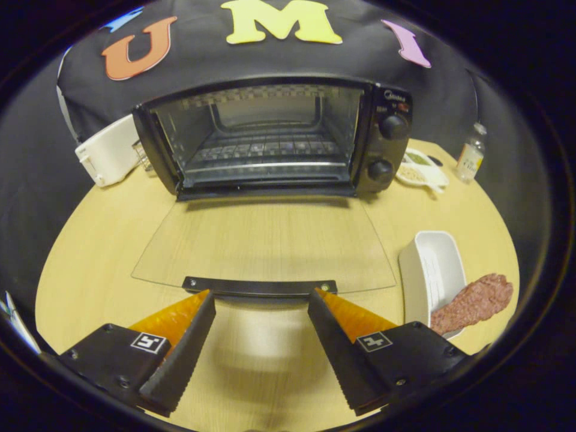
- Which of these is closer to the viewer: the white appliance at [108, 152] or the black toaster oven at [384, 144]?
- The black toaster oven
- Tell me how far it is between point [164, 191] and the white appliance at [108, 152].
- 226 mm
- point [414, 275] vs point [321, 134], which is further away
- Point [321, 134]
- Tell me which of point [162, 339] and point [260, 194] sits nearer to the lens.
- Point [162, 339]
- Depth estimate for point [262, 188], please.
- 279 mm
